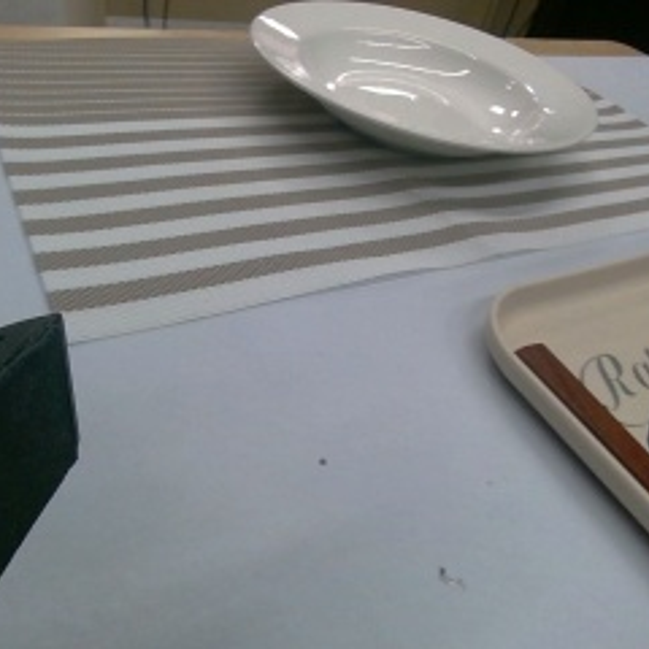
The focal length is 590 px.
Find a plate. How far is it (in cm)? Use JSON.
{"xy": [428, 85], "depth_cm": 39.9}
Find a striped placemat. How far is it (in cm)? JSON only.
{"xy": [209, 204], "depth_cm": 26.4}
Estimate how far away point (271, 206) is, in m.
0.272
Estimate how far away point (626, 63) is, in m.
0.583
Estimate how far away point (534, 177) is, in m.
0.347
